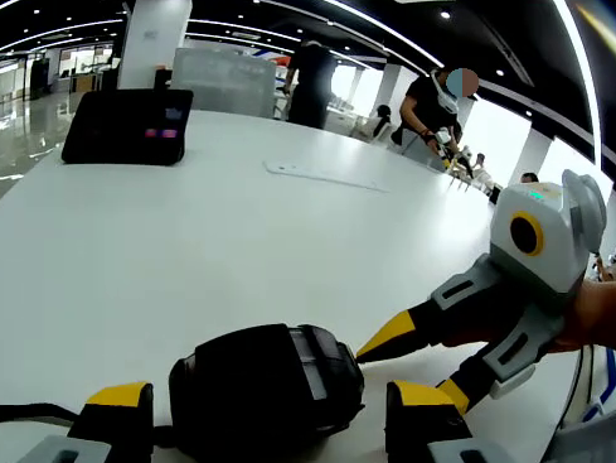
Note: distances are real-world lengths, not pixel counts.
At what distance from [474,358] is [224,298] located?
0.19m

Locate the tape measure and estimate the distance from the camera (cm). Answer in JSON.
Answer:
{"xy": [262, 391], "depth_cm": 7.0}

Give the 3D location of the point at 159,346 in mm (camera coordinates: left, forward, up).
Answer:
(100, 147, -76)

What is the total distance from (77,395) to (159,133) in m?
0.40

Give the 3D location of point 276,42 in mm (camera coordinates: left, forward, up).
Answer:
(597, 5219, 4592)

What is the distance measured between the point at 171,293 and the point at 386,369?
0.610 feet

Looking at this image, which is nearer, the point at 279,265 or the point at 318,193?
the point at 279,265

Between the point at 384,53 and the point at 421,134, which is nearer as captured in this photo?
the point at 421,134

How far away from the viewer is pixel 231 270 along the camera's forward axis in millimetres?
233

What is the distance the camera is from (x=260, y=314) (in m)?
0.20

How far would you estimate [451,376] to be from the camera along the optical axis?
13.0cm

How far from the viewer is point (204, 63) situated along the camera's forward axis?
880 millimetres

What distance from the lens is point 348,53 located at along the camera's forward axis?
18.537ft

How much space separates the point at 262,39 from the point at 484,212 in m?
6.41

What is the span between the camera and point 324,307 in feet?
0.76

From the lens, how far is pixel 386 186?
646 mm

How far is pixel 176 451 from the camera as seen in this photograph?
0.10 meters

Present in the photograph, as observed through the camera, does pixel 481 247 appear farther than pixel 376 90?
No
